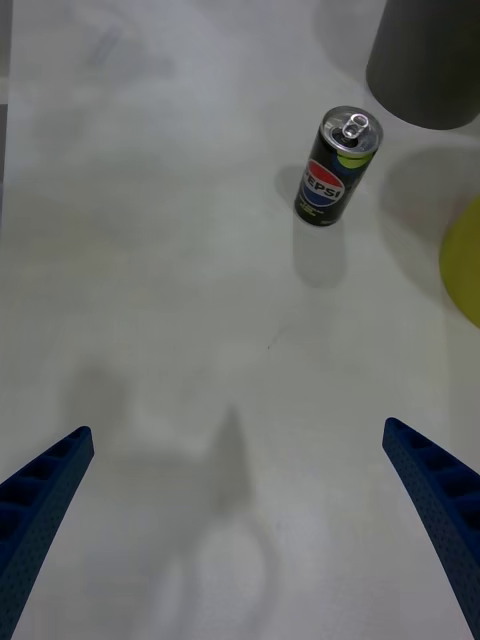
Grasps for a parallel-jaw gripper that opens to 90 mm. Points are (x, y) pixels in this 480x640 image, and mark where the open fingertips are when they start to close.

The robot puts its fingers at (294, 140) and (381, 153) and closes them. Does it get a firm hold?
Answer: Yes

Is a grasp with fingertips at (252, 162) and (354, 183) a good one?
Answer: No

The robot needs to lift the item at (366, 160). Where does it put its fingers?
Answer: [[301, 139], [378, 174]]

